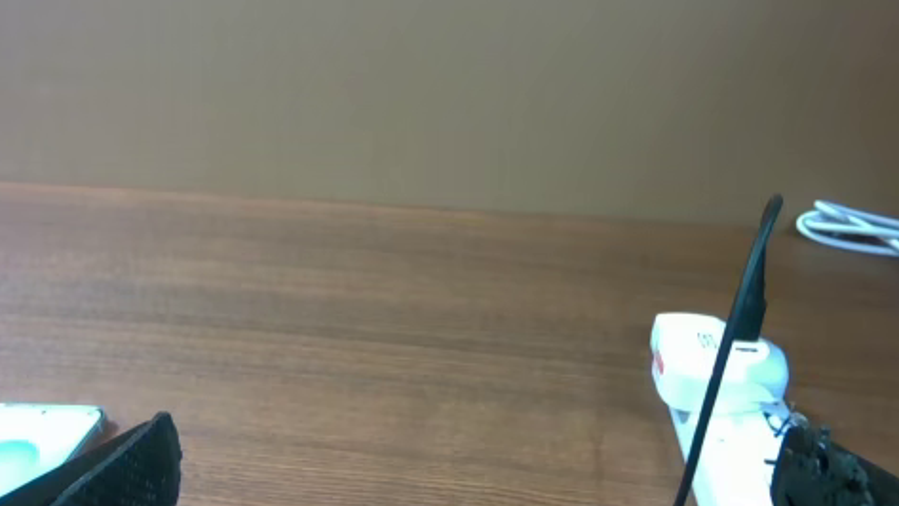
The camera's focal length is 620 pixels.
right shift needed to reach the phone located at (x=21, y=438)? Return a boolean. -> false
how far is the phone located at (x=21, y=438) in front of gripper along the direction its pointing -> 6.8 in
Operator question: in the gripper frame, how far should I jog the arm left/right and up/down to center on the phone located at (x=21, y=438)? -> left 9.5 in, then down 6.4 in
